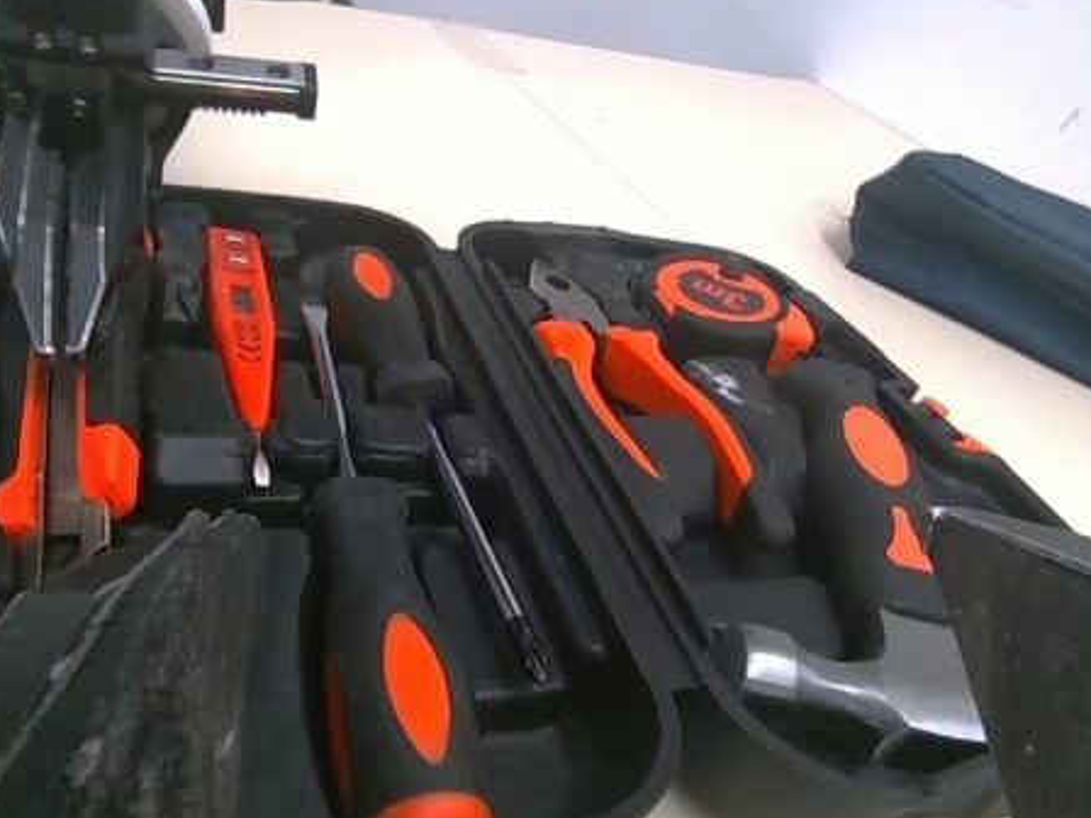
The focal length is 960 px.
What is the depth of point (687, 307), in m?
0.329
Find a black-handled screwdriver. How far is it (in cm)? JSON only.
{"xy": [368, 293], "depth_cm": 28.7}
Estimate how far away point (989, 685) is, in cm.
8.8
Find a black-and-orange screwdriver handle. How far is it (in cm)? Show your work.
Location: (400, 716)
Endpoints: (328, 674), (450, 653)
Span in the image = √((450 - 328)² + (674 - 653)²) = 124 px
Actual span ≈ 2.3 cm
Distance from the camera = focal length · actual span / span in the image = 960 · 2.3 / 124 = 17.8 cm
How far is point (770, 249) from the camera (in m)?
0.502
